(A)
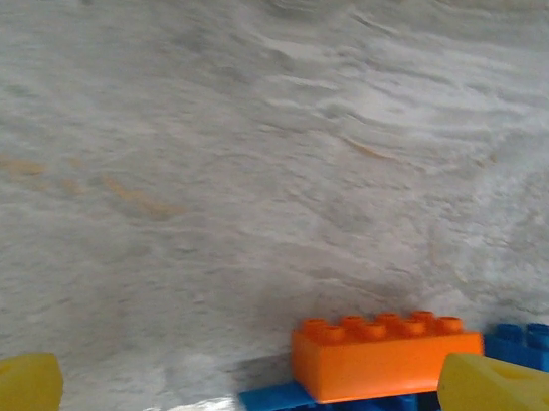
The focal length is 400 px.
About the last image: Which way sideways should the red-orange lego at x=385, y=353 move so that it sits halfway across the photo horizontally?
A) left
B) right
A
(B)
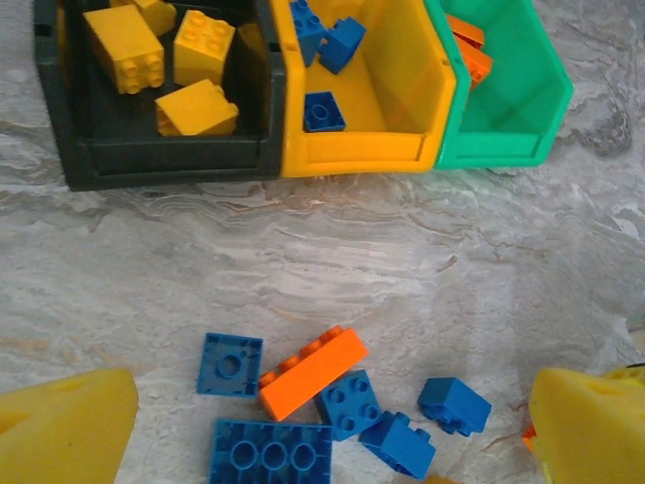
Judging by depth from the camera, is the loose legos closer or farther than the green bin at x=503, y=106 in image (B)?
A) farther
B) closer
B
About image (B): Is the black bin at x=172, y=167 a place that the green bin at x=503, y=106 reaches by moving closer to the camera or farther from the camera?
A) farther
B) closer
B
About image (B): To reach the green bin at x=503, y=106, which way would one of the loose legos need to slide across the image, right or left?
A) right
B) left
A
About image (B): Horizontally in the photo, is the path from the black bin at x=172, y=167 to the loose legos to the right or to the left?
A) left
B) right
B
